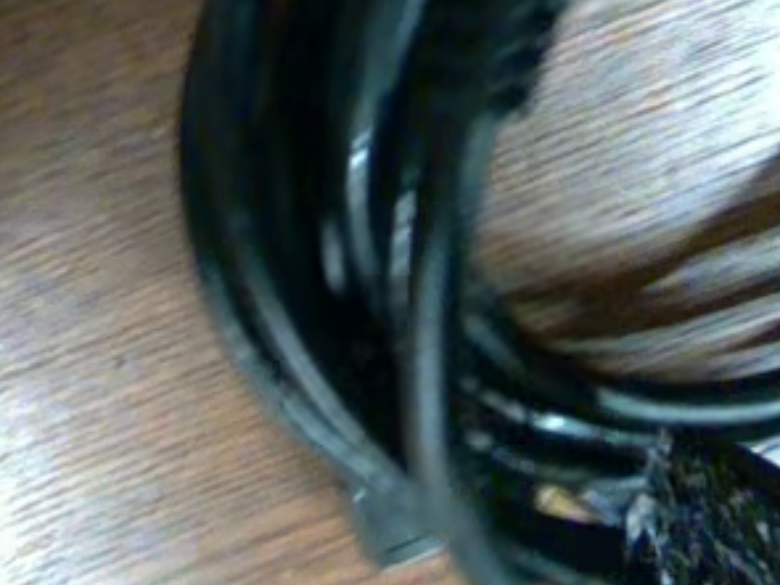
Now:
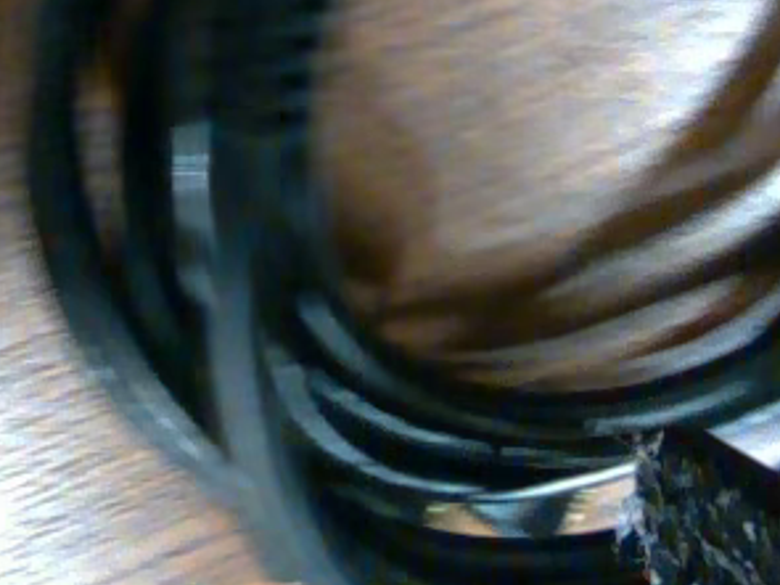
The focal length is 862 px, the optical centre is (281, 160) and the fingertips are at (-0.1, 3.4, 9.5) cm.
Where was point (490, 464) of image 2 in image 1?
[597, 452]
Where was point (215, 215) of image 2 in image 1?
[369, 194]
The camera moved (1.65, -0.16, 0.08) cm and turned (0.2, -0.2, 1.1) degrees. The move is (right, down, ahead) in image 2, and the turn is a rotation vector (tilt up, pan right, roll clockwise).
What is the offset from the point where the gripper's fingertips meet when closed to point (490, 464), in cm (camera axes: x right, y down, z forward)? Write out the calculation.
Same point in image 1: (597, 452)
Lens distortion: small
Corrected for the turn = (597, 452) rotated by (-0.2, 0.2, -1.1) degrees = (606, 450)
Disparity in x = 606 − 490 = 116 px
Pixels from centre = 606 − 281 = 325 px
Depth = (focal length × move right − pixels from centre × move ahead) ÷ disparity = (862 × 1.65 − 325 × 0.08) ÷ 116 = (1422.3 − 26) ÷ 116 = 1396.3 ÷ 116 = 12.0 cm
Right of the camera = (x − centre x) × depth ÷ focal length = (490 − 281) × 12.0 ÷ 862 = 2.9 cm
Down from the camera = (y − centre y) × depth ÷ focal length = (464 − 160) × 12.0 ÷ 862 = 4.2 cm
From the fingertips = (right, down, depth) − fingertips = (2.9, 4.2, 12.0) − (-0.1, 3.4, 9.5) = (3.0, 0.8, 2.5) cm
Would closing now pinch that exact spot? no
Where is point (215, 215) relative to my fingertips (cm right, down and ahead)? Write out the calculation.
Same point in image 1: (369, 194)
Lens distortion: small
Corrected for the turn = (369, 194) rotated by (-0.2, 0.2, -1.1) degrees = (373, 195)
Disparity in x = 373 − 215 = 158 px
Pixels from centre = 373 − 281 = 92 px
Depth = (focal length × move right − pixels from centre × move ahead) ÷ disparity = (862 × 1.65 − 92 × 0.08) ÷ 158 = (1422.3 − 7.36) ÷ 158 = 1414.94 ÷ 158 = 9.0 cm
Right of the camera = (x − centre x) × depth ÷ focal length = (215 − 281) × 9.0 ÷ 862 = -0.7 cm
Down from the camera = (y − centre y) × depth ÷ focal length = (215 − 160) × 9.0 ÷ 862 = 0.6 cm
From the fingertips = (right, down, depth) − fingertips = (-0.7, 0.6, 9.0) − (-0.1, 3.4, 9.5) = (-0.6, -2.8, -0.5) cm
Would closing now pinch that exact spot? no
